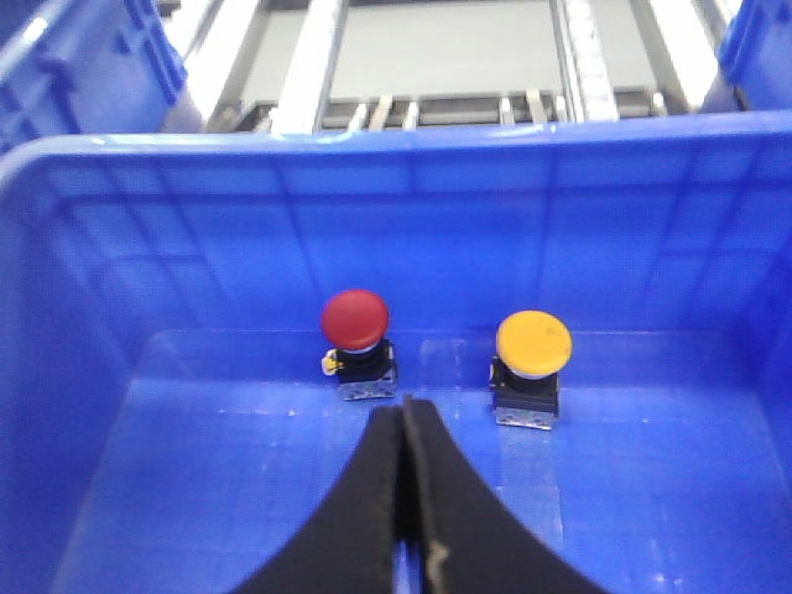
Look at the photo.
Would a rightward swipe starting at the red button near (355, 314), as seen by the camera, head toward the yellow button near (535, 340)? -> yes
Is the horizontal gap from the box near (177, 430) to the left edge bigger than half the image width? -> no
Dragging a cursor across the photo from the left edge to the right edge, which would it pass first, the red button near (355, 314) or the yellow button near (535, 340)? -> the red button
